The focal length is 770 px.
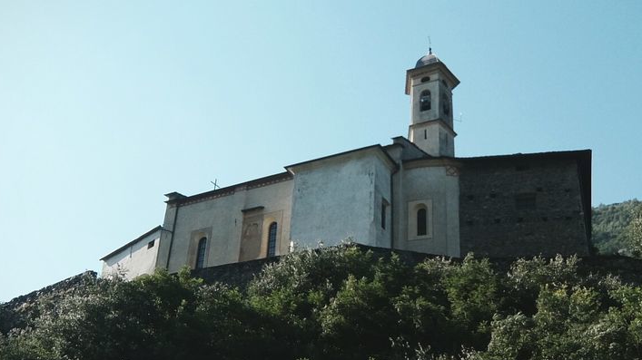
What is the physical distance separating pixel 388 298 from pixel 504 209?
10324 millimetres

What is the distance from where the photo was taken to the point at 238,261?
107ft

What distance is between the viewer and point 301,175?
105 feet

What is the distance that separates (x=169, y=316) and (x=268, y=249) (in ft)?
33.6

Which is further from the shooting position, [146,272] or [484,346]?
[146,272]

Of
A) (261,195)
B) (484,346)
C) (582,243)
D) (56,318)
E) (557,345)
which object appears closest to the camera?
(557,345)

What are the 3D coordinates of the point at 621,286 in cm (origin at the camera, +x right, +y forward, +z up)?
(782, 1948, -278)

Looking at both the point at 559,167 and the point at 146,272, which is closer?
the point at 559,167

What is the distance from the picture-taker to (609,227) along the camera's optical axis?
76504 millimetres

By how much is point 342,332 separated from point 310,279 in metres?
4.10

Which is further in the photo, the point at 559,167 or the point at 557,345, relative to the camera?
the point at 559,167

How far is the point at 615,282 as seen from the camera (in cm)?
2042

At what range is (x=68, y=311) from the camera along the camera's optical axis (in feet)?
76.0

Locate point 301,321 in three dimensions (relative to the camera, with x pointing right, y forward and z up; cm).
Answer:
(-52, 2135, -388)

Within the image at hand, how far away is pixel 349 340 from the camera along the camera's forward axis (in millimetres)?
20228

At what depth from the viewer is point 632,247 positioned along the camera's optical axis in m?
45.3

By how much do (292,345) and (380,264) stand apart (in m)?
4.65

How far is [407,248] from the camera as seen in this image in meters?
30.9

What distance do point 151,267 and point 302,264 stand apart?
45.6ft

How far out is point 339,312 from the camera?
20.8 meters

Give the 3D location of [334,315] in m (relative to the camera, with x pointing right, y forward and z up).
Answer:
(0.38, 20.71, -3.61)

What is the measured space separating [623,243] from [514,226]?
37.9m

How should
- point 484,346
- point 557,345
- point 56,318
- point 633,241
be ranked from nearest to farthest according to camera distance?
point 557,345
point 484,346
point 56,318
point 633,241
